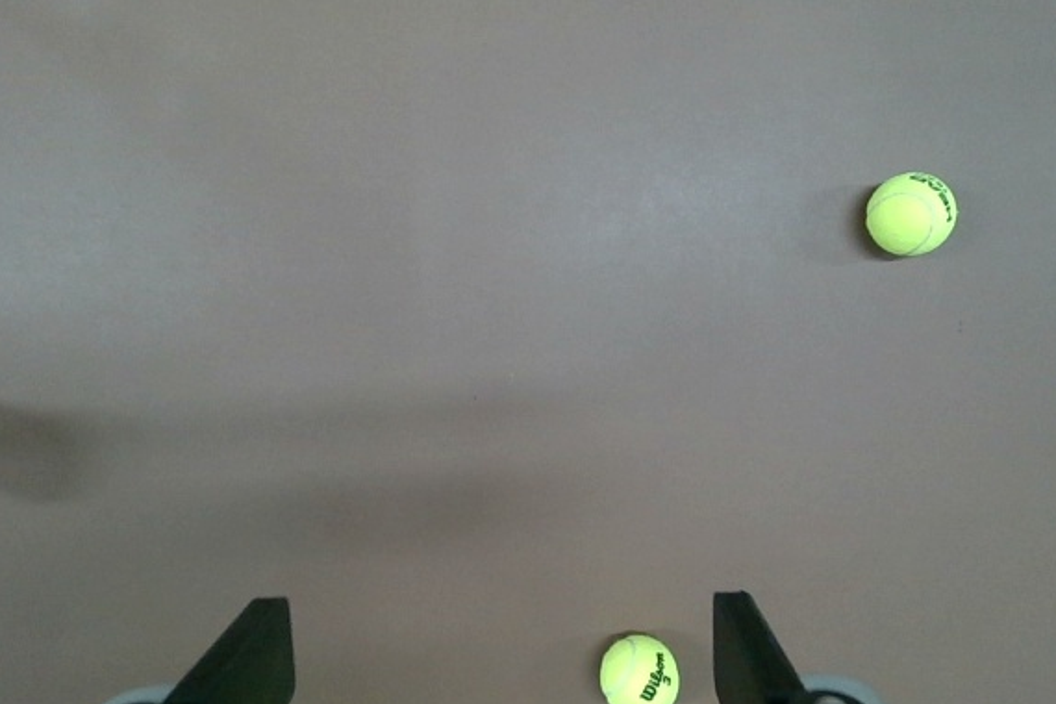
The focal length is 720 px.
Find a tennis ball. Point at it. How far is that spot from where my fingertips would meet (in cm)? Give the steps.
Where the fingertips would meet: at (503, 604), depth ≈ 16.4 cm
Tennis ball: at (910, 206), depth ≈ 56.2 cm
Forward = object depth - fingertip depth = 56.2 - 16.4 = 39.8 cm
Right of the fingertips ≈ 29.5 cm
Down from the fingertips ≈ -16.8 cm
Straight-line distance = sqrt(forward^2 + right^2 + down^2) = sqrt(39.8^2 + 29.5^2 + (-16.8)^2) = 52.3 cm
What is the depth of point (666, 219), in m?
0.622
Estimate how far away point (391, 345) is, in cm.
63.6
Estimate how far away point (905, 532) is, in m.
0.641
